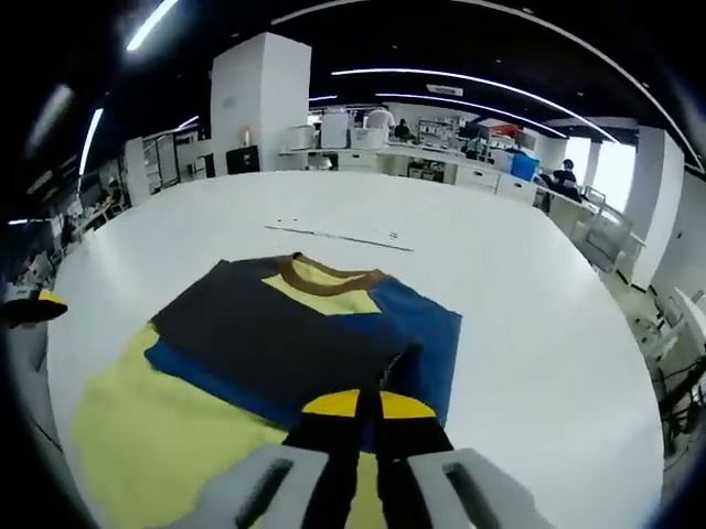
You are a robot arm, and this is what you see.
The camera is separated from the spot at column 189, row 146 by 368.3 cm.
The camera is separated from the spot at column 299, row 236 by 38.8 cm.
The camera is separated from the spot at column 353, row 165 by 208.0 cm.
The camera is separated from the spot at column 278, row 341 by 19.9 cm.
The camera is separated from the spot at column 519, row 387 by 16.2 cm.
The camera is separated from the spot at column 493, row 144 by 421.4 cm.
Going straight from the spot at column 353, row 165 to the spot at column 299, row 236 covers 200.4 cm.
